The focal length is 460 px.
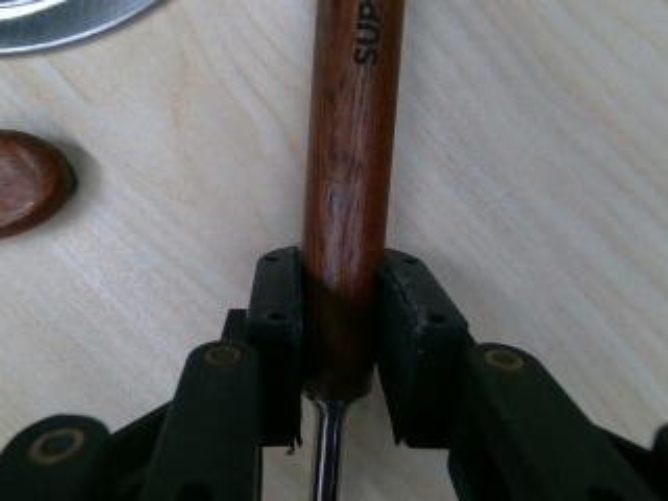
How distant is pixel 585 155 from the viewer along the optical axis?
0.115 metres

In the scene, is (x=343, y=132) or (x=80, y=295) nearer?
(x=343, y=132)

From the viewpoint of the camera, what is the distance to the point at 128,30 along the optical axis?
100mm

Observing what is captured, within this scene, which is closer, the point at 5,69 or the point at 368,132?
the point at 368,132

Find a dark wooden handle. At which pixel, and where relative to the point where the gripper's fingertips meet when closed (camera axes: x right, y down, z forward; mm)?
(351, 157), offset (5, -22, -35)

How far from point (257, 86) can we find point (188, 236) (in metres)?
0.039

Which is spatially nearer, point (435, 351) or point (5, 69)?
point (435, 351)

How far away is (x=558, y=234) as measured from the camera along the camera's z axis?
116mm

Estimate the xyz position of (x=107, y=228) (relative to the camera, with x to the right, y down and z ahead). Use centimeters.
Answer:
(-5.5, -0.5, 10.5)

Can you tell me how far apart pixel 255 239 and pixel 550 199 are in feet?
0.236

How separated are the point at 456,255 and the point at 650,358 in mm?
57

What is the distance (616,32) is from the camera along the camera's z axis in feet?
0.368

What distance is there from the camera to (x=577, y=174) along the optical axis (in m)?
0.115

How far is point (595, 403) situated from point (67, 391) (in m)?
0.134

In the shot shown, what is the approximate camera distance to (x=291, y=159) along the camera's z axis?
0.108 meters

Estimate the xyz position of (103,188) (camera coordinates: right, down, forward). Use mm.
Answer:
(-55, -15, 103)

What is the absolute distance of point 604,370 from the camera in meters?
0.121

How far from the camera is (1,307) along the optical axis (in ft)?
0.340
